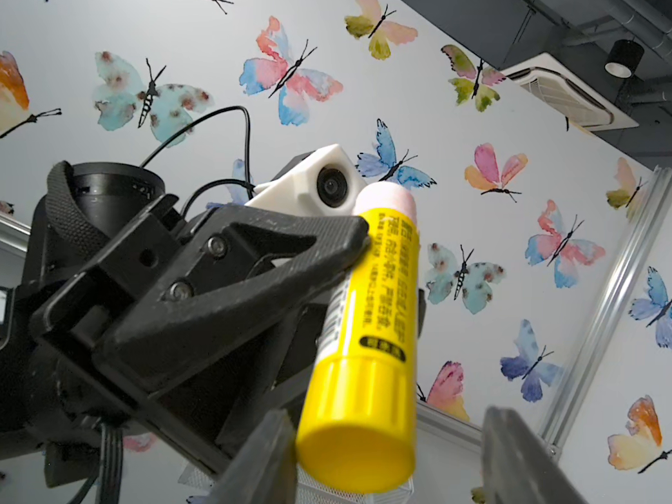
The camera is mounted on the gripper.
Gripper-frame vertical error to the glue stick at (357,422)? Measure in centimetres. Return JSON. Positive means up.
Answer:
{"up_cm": 1.8}
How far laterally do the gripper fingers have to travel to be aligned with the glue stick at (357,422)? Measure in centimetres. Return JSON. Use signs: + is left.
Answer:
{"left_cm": 0.5}
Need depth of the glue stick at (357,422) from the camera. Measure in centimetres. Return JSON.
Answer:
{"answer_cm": 7.8}
